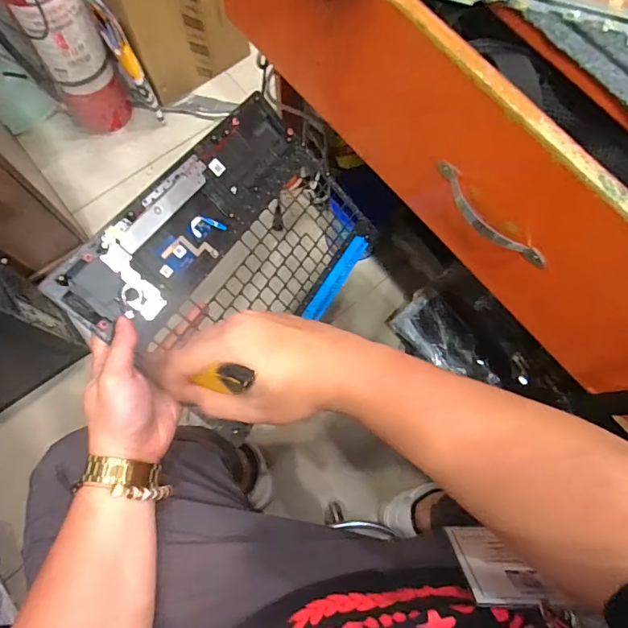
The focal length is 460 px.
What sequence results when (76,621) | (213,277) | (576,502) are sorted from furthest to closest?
(213,277) > (76,621) > (576,502)

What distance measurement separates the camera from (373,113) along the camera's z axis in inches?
20.50

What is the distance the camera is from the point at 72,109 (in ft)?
3.744

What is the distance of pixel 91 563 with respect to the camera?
34.7 cm

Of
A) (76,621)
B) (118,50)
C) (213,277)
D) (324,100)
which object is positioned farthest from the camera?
(118,50)

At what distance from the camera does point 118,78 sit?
1.127 m

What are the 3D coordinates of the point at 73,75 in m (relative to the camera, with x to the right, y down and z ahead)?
(-0.532, -0.529, 1.025)

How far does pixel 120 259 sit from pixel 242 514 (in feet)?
0.902

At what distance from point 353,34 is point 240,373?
0.376 metres

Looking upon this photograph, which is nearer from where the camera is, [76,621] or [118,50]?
[76,621]

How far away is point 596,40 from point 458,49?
0.109 metres

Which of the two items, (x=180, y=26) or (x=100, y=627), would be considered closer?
(x=100, y=627)

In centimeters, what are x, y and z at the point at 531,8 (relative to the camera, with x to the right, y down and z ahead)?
(17.3, -24.2, 36.7)

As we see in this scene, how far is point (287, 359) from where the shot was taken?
12.82 inches

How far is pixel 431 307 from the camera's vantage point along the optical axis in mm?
911

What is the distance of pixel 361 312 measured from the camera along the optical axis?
1079mm

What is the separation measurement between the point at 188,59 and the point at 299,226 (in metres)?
0.886

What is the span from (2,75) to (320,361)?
1218 millimetres

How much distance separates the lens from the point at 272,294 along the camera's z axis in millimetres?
544

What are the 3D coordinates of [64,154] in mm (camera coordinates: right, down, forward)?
(-665, -426, 1234)

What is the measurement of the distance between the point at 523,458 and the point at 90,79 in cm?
118.8

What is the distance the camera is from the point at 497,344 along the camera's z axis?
2.903 feet

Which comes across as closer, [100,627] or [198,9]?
[100,627]
